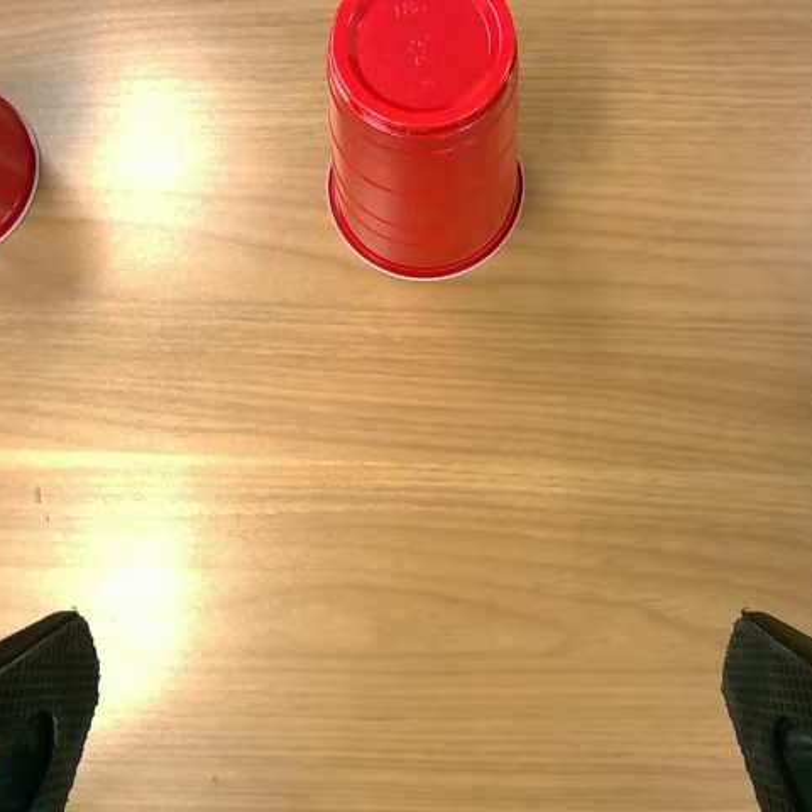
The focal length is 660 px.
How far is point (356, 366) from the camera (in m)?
0.322
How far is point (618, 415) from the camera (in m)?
0.317
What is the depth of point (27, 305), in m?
0.330
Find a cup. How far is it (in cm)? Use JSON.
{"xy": [423, 71], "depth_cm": 21.5}
